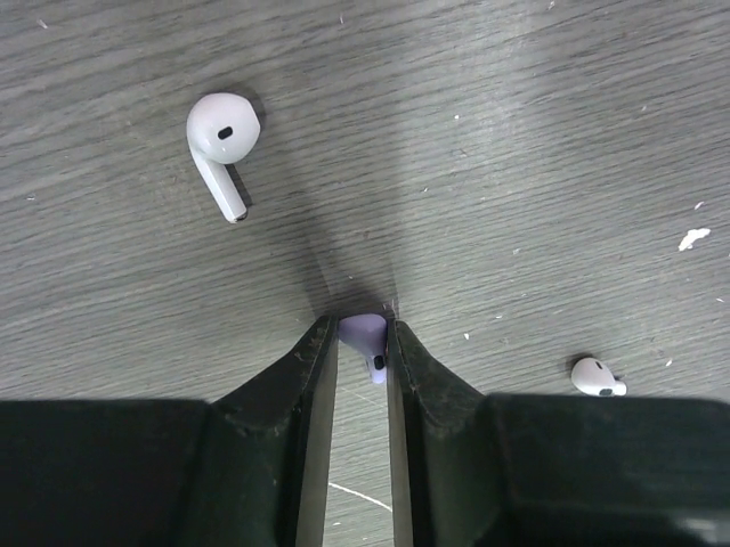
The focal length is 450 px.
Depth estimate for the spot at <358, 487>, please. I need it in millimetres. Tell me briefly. The spot at <358, 487> lies at roughly 205 millimetres from the camera.
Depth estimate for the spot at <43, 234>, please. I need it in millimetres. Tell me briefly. The spot at <43, 234> lies at roughly 120 millimetres from the camera.
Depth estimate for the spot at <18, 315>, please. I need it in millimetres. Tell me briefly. The spot at <18, 315> lies at roughly 133 millimetres from the camera.
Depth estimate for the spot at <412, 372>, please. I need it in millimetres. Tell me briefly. The spot at <412, 372> lies at roughly 95 millimetres from the camera.
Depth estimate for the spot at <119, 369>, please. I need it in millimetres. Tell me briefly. The spot at <119, 369> lies at roughly 149 millimetres from the camera.
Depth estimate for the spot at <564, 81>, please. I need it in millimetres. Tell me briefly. The spot at <564, 81> lies at roughly 115 millimetres from the camera.
